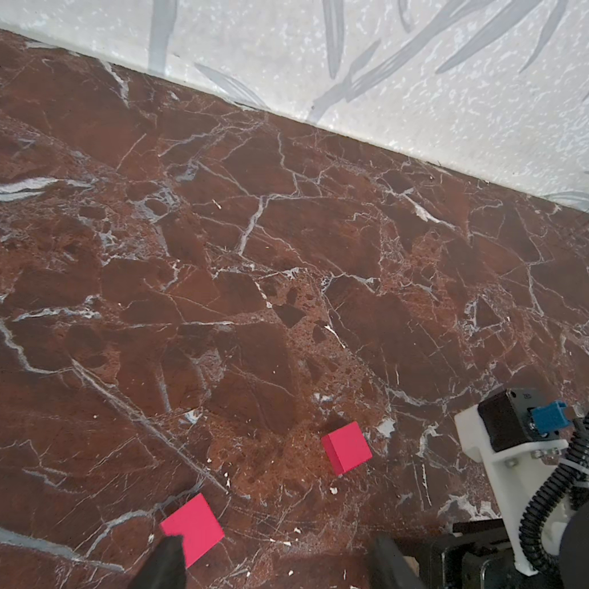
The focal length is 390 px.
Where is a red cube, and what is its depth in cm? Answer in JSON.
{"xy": [194, 521], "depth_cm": 24.5}
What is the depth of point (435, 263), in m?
0.47
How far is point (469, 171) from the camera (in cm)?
63.4
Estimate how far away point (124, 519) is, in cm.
24.6
